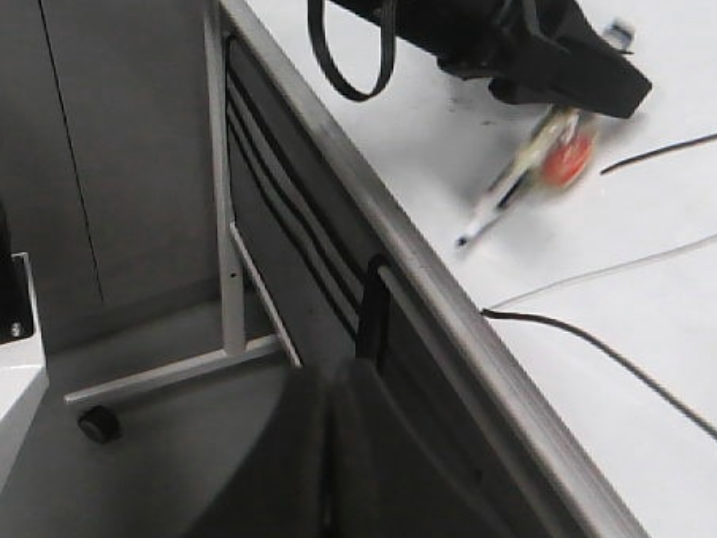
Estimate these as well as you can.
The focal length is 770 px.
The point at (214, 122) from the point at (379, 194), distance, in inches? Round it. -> I get 20 in.
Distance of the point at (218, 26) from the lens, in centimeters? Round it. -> Somewhere near 78 cm.
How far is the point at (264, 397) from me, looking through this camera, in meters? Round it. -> It's 1.38 m away.
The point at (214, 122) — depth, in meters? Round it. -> I'd say 0.94 m.
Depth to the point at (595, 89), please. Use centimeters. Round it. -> The point at (595, 89) sits about 35 cm away.
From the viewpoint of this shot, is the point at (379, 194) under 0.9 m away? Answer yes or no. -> Yes.
